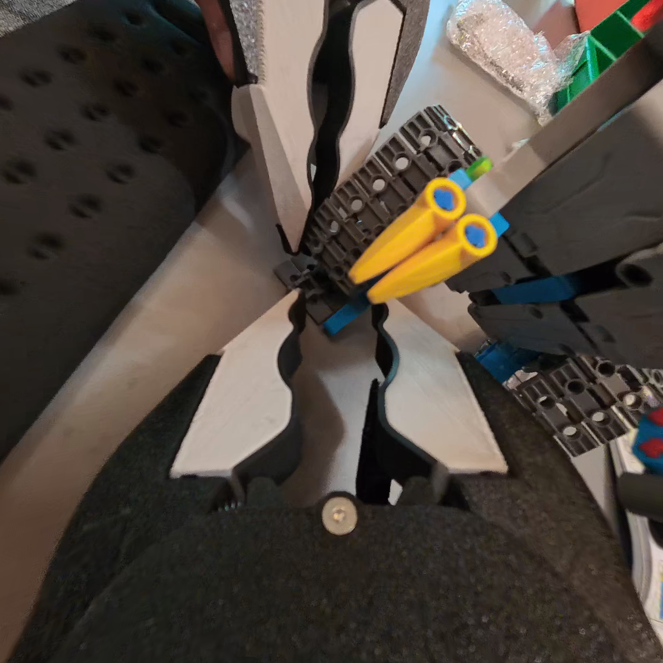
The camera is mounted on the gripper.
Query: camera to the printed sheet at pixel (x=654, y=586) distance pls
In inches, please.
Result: I'd estimate 6.7 in.
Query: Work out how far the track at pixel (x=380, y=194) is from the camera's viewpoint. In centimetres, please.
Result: Depth: 12.5 cm.
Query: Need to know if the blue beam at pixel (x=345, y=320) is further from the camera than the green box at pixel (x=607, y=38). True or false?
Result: False
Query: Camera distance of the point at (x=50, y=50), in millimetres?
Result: It's 135 mm away.
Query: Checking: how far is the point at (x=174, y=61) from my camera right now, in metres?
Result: The point at (x=174, y=61) sits about 0.157 m away.
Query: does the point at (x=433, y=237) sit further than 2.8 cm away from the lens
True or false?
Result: True
